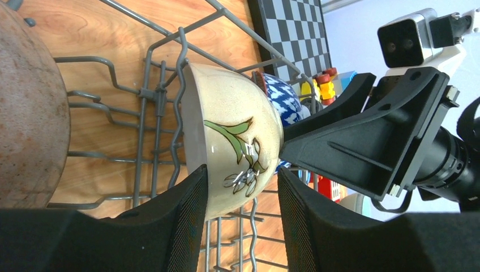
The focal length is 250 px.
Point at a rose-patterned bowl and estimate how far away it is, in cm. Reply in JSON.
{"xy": [232, 123], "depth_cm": 14.2}
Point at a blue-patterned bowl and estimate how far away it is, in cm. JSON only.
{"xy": [279, 90], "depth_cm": 20.4}
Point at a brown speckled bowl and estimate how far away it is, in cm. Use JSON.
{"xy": [34, 102], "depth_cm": 8.1}
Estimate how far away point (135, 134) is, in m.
0.206
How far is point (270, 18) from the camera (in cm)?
37.5
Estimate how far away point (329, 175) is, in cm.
17.7
